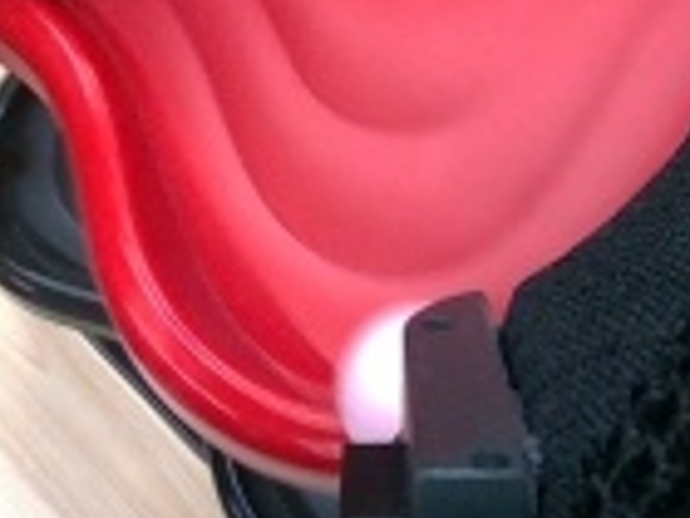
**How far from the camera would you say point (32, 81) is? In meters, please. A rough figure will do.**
approx. 0.26 meters

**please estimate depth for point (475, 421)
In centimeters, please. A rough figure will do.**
approx. 9 centimeters

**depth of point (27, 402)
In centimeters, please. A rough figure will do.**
approx. 54 centimeters

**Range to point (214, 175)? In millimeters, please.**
approx. 239 millimeters

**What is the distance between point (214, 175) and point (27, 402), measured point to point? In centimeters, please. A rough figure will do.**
approx. 34 centimeters

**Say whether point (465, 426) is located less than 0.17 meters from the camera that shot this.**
yes

